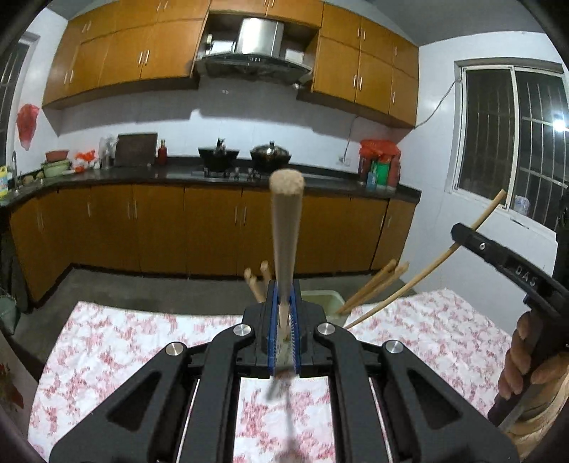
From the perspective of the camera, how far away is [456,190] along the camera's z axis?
1.430 meters

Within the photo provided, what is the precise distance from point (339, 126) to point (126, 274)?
7.688ft

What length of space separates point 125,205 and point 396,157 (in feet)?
7.930

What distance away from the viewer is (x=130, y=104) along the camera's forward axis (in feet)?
4.562

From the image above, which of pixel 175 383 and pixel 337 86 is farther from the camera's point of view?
pixel 337 86

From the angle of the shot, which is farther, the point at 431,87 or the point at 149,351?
the point at 431,87

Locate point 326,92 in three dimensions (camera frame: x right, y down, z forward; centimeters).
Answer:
(33.9, -108.8, 145.7)

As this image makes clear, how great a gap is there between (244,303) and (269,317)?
1420 millimetres

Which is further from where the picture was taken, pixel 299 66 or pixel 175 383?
pixel 299 66

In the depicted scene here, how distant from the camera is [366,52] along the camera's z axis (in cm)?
135.3

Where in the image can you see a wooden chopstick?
[285, 249]

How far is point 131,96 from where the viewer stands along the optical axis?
4.474 ft

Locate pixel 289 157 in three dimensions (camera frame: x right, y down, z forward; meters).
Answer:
(0.044, -0.561, 1.612)

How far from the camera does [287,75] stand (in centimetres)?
143.6

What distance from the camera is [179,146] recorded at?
1.671 m

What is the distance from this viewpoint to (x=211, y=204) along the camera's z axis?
1374 millimetres

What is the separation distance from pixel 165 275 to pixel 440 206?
2.341 meters

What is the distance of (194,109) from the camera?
1.587m
